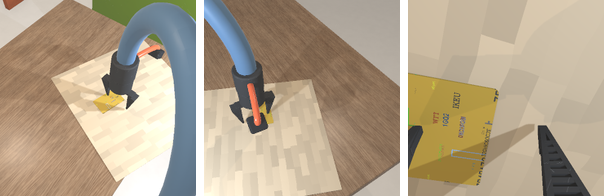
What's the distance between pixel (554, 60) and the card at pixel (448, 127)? about 3.1 inches
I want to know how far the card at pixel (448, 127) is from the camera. about 7.0 inches
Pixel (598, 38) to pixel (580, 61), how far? about 0.6 inches
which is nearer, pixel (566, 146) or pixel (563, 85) pixel (563, 85)
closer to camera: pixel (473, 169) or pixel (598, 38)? pixel (598, 38)
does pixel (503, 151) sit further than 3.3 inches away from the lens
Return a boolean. true
